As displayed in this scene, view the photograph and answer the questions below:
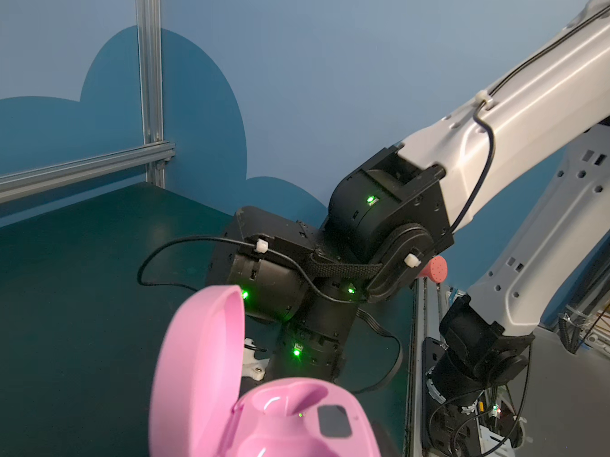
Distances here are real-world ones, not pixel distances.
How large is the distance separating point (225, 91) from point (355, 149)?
297 mm

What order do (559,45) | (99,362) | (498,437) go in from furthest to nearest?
(498,437) > (99,362) > (559,45)

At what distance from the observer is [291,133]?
2.138 ft

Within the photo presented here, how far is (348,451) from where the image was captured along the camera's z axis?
6.4 cm

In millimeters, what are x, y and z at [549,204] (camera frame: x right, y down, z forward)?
(236, -19, 308)

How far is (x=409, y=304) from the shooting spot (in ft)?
1.957

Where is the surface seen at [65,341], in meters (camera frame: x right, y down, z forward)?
(-0.294, 0.129, 0.345)

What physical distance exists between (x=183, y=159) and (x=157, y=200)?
0.403ft

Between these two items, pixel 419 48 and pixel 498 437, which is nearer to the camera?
pixel 498 437

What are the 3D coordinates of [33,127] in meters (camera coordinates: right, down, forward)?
(-0.458, -0.158, 0.508)

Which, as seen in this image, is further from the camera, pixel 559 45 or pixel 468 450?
pixel 468 450

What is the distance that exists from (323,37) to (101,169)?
0.479m

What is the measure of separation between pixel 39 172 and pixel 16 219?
0.299 ft

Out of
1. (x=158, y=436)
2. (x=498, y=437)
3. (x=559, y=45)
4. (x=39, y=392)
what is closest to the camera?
(x=158, y=436)

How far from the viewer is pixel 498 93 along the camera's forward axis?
0.224 m

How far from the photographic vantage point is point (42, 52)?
498 millimetres

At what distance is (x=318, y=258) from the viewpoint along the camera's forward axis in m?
0.209

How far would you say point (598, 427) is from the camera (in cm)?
45.0

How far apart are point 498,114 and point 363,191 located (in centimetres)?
9.5

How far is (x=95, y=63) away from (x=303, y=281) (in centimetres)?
62.1

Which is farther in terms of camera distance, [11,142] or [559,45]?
[11,142]

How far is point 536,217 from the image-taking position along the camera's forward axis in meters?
0.321

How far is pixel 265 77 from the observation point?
0.629 m
